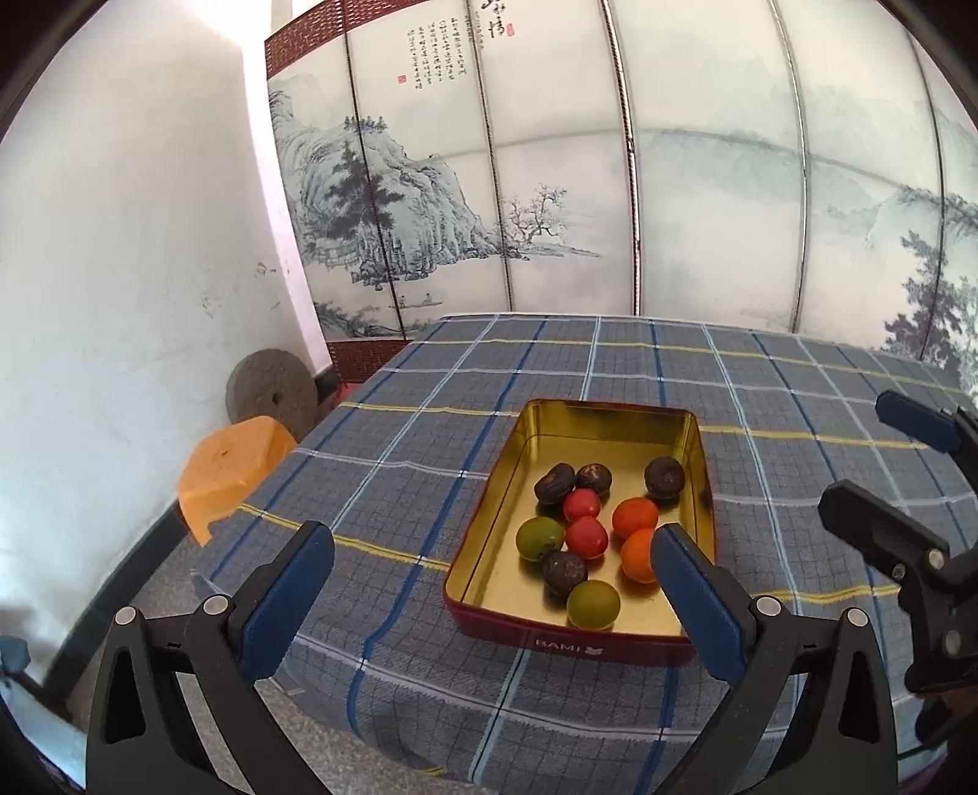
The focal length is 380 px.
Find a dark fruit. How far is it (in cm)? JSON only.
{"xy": [555, 484], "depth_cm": 30.9}
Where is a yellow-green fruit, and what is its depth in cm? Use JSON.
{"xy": [592, 603], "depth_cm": 21.1}
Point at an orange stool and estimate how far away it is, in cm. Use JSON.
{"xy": [225, 468], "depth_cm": 70.7}
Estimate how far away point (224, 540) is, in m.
0.323
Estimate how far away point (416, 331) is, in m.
1.525
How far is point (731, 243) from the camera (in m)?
0.764
